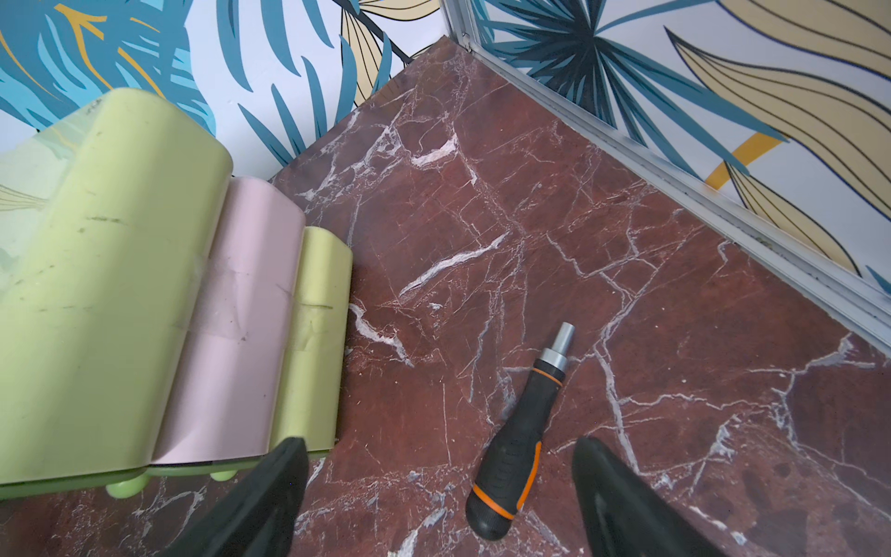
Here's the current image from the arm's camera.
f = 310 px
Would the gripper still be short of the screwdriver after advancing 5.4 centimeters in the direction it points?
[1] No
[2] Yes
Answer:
[2]
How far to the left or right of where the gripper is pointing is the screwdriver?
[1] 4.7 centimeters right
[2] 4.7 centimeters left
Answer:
[1]
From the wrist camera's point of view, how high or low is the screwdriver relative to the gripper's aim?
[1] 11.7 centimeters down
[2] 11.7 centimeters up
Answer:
[1]
